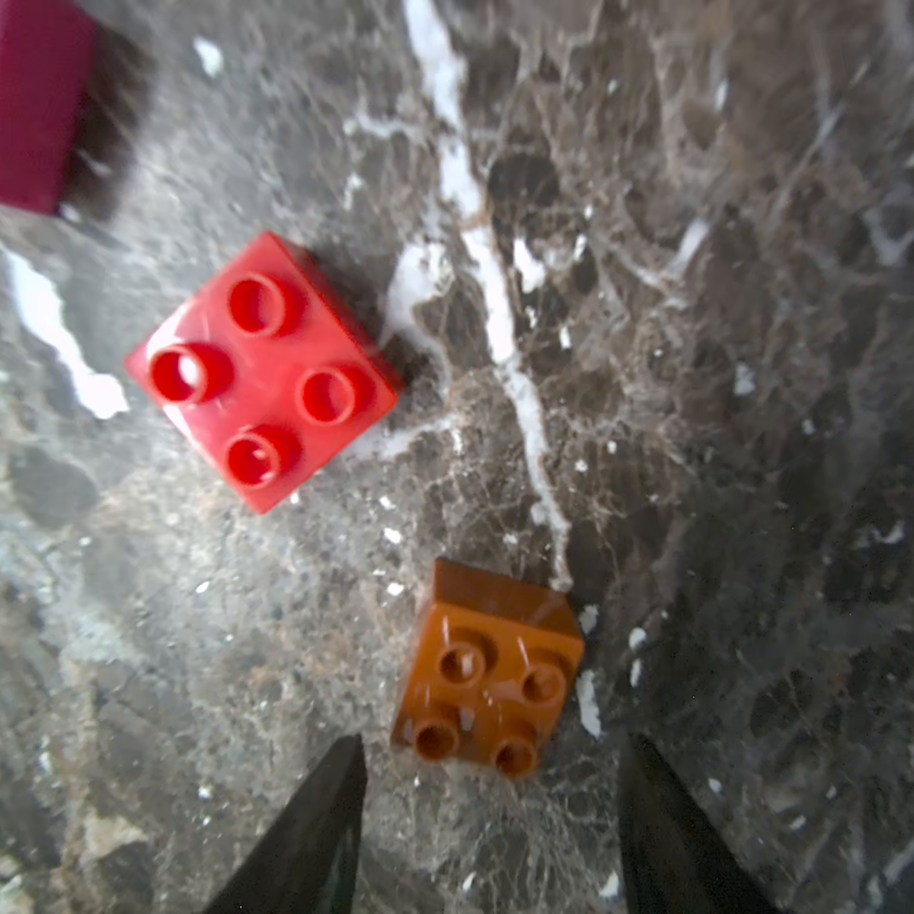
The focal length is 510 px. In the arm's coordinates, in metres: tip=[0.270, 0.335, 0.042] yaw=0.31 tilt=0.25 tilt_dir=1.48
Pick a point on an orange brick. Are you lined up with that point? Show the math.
Orange brick: at (500, 645)
Where the gripper would land: (481, 738)
Error right in the image ≈ 0.005 m
Error up in the image ≈ 0.017 m
Image right, in the arm's axes = (cos(yaw), sin(yaw)) = (cos(0.31), sin(0.31)) = (0.952, 0.305)
Image up, in the arm's axes = (-sin(yaw), cos(yaw)) = (-0.305, 0.952)
Move = error right × image right + error up × image up = 0.005 × (0.952, 0.305) + 0.017 × (-0.305, 0.952) = (0.000, 0.018) m
Goal = tip + move = (0.270, 0.335) + (0.000, 0.018) = (0.270, 0.353) m
Length of the move = √(0.000² + 0.018²) = 0.018 m
Lined up (within 0.02 m)? 0.018 < 0.02, so yes
